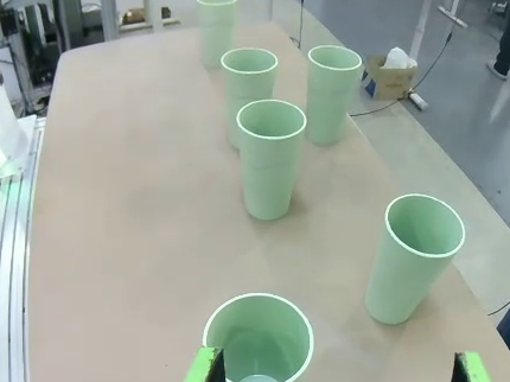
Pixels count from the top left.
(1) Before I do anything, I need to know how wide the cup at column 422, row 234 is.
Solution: 0.073 meters.
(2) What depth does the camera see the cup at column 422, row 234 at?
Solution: 0.483 meters.
